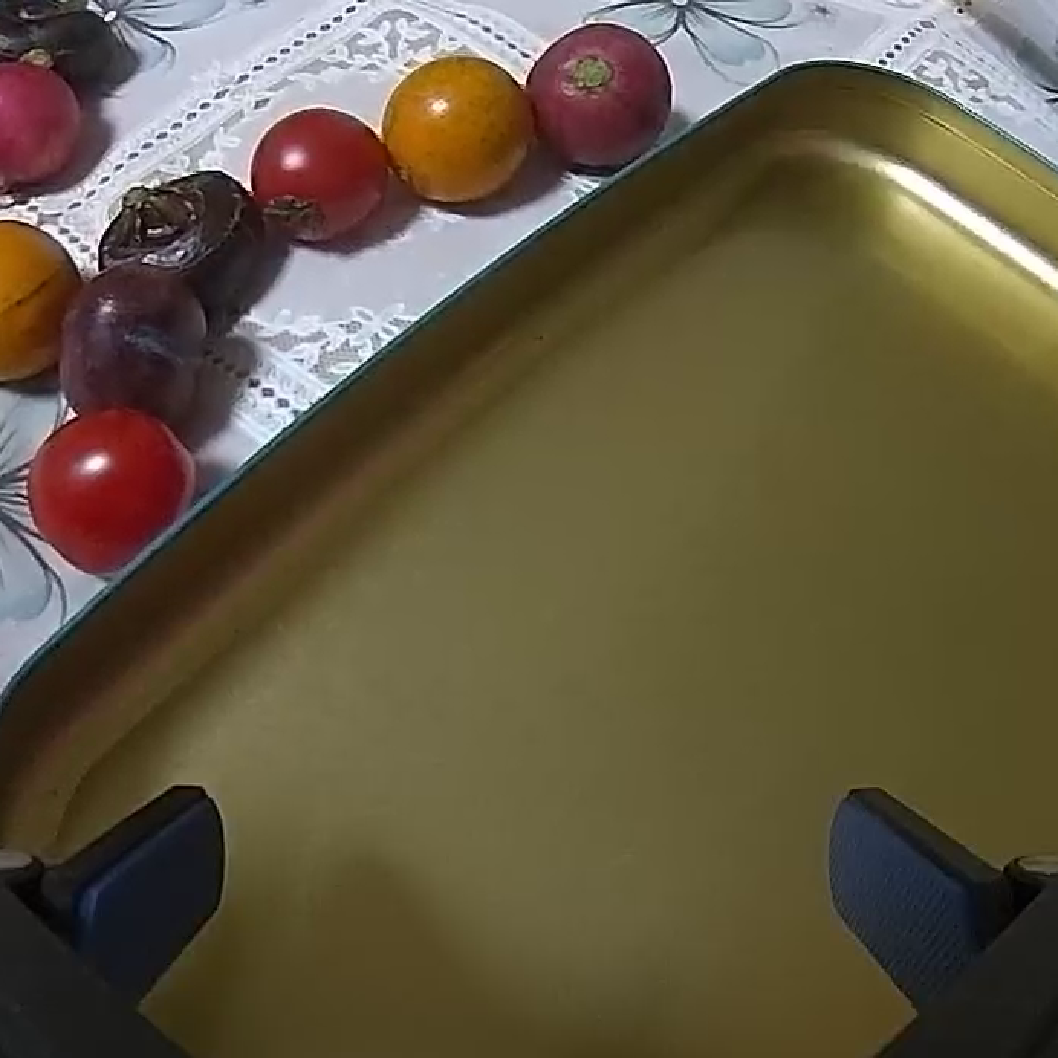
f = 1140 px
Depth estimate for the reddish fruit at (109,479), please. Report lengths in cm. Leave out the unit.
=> 20.6
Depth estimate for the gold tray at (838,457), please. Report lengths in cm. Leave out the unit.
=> 25.8
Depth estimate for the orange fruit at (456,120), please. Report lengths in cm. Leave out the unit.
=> 26.2
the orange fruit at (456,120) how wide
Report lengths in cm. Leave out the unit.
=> 3.6
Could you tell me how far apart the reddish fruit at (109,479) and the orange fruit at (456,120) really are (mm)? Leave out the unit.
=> 122
